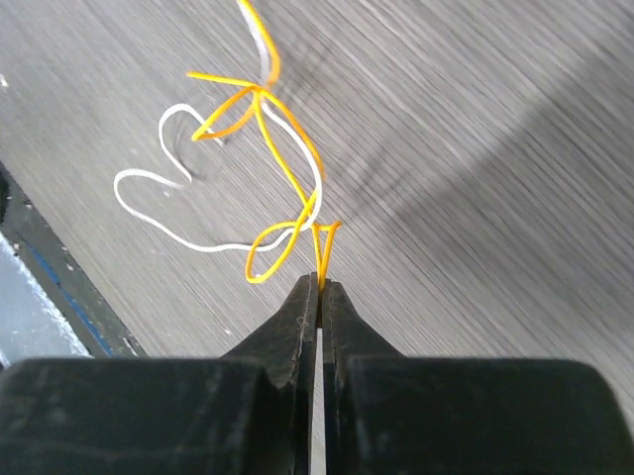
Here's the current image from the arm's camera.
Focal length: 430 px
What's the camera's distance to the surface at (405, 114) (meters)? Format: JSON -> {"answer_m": 0.152}
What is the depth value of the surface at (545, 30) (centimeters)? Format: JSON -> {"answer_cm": 11.8}
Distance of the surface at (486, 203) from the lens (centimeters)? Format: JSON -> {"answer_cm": 14.6}
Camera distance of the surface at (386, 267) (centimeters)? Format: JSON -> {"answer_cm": 18.3}
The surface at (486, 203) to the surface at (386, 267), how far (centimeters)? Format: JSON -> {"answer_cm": 5.2}
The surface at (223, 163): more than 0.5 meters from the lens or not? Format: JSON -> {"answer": false}
